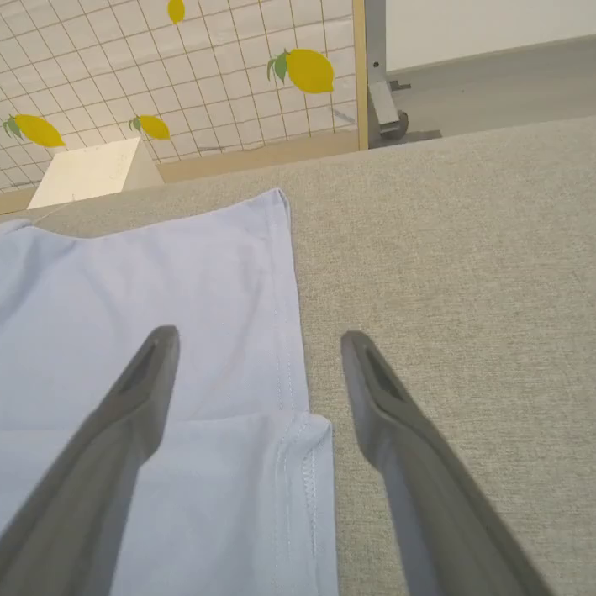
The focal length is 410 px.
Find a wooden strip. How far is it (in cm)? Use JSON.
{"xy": [294, 145], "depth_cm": 81.5}
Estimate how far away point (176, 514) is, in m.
0.216
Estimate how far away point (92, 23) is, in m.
0.660
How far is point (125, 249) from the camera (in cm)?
33.7
